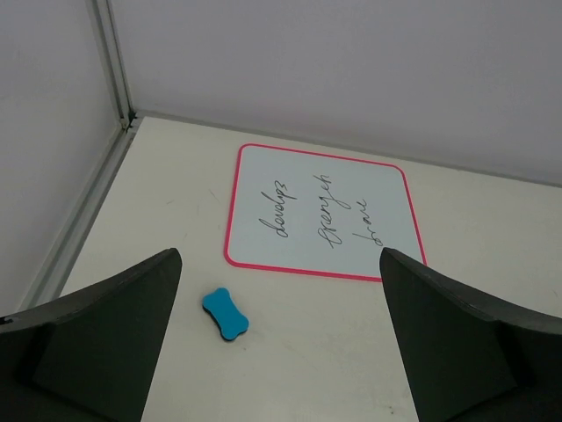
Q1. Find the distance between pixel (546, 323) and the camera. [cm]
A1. approximately 7.0 centimetres

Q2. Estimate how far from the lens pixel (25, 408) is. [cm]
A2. approximately 6.5 centimetres

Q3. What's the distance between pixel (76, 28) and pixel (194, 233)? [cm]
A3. approximately 36.0 centimetres

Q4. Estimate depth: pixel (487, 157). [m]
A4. approximately 0.764 metres

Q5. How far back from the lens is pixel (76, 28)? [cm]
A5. approximately 52.0 centimetres

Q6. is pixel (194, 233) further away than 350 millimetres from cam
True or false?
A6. true

